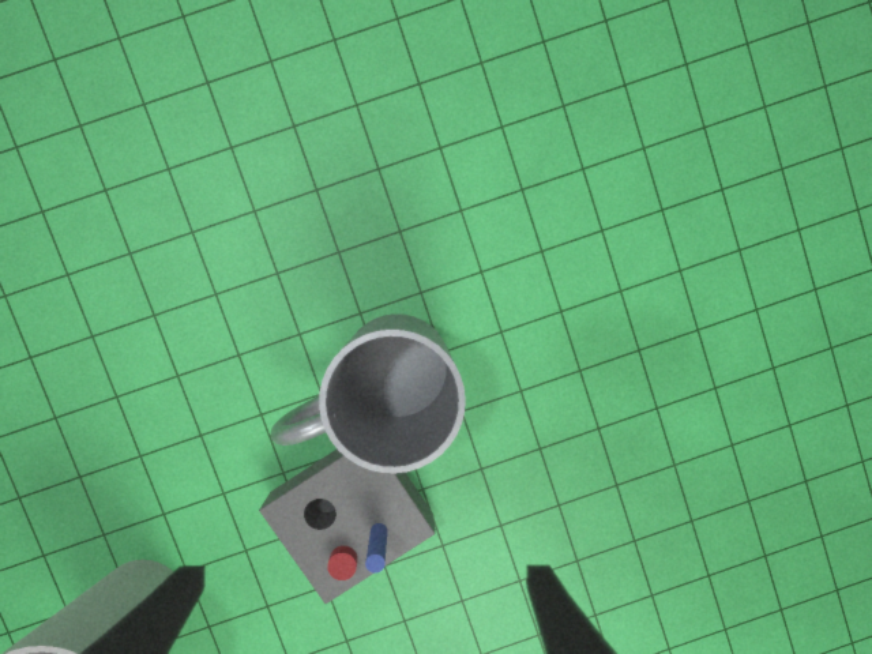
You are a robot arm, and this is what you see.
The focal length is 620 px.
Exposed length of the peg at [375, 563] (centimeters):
4.1
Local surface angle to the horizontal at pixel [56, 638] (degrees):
84
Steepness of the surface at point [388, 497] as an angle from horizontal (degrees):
0
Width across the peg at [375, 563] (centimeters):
1.0
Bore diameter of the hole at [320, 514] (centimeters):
1.9
